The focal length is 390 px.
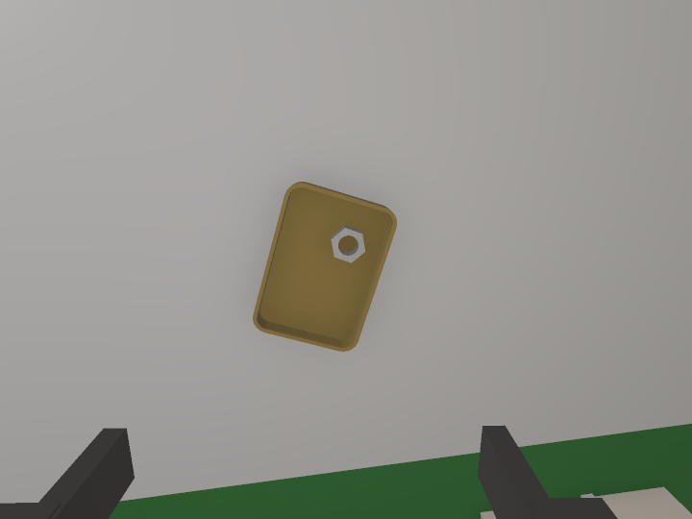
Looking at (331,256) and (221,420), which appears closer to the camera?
(331,256)

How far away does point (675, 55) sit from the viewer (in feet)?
0.763

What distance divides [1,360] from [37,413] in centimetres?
4.3

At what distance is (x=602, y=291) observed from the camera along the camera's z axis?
26.9 cm

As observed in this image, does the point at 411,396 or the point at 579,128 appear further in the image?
the point at 411,396

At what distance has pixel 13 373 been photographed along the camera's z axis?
261 mm

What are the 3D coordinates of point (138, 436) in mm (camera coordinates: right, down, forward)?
(-147, 125, 278)

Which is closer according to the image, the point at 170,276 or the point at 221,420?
the point at 170,276

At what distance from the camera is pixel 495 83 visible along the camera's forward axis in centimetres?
23.1

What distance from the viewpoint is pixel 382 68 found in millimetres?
226

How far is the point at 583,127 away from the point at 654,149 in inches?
1.96

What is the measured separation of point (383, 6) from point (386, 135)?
68mm

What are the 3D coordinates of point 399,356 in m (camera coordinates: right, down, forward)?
(0.037, 0.067, 0.273)

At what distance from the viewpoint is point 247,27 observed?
0.712ft

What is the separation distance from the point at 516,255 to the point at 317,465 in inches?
8.19

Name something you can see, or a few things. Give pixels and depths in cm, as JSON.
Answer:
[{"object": "tray", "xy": [312, 273], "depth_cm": 25.1}, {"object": "nut", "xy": [353, 253], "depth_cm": 24.1}]

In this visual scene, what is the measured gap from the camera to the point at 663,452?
4.477 feet

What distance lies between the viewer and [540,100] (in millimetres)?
235
